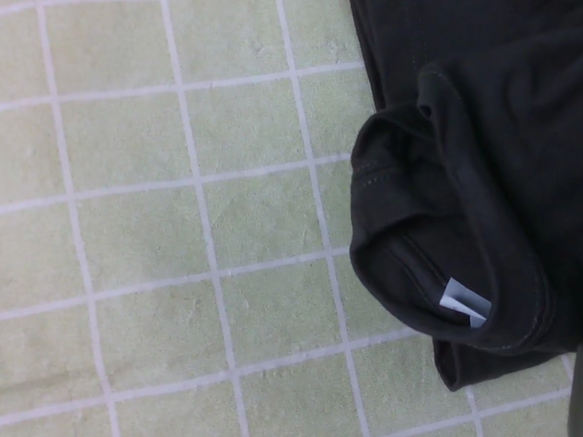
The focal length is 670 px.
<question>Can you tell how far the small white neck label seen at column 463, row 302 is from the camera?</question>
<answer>25.8 cm from the camera.</answer>
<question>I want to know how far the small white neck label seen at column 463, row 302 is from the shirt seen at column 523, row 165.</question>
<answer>approx 6.1 cm</answer>
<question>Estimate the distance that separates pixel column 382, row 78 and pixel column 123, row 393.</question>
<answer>~16.5 cm</answer>
